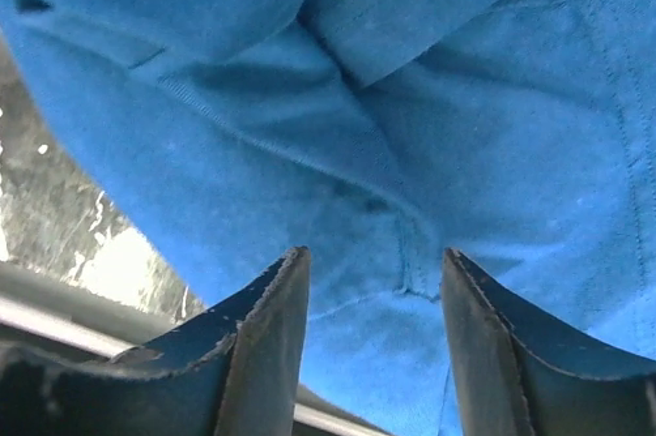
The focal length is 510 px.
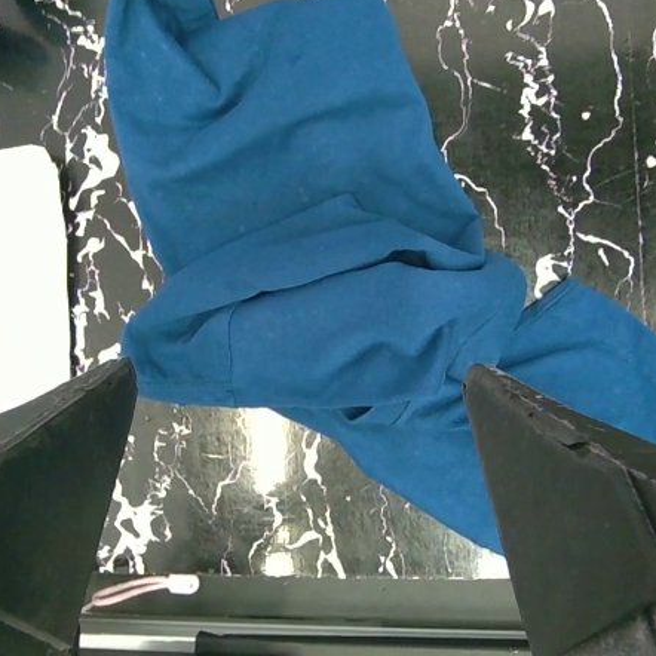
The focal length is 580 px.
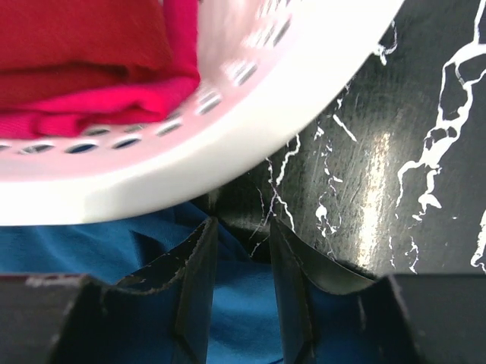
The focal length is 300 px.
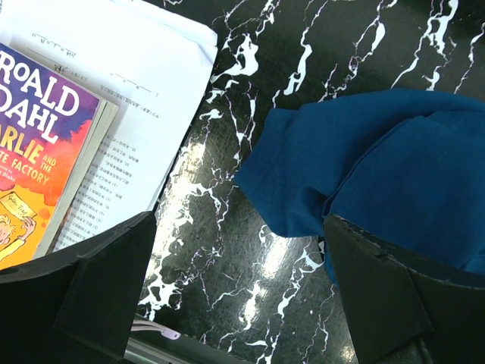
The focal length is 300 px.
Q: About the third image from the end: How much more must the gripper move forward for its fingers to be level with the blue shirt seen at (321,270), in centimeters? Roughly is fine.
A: 14 centimeters forward.
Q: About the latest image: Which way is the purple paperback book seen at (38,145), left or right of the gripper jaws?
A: Should be left.
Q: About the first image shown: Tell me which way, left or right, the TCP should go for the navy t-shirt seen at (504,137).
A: Right, judging by the image.
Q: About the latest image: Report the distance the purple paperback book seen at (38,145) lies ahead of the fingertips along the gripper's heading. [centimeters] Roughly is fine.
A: 12 centimeters more.
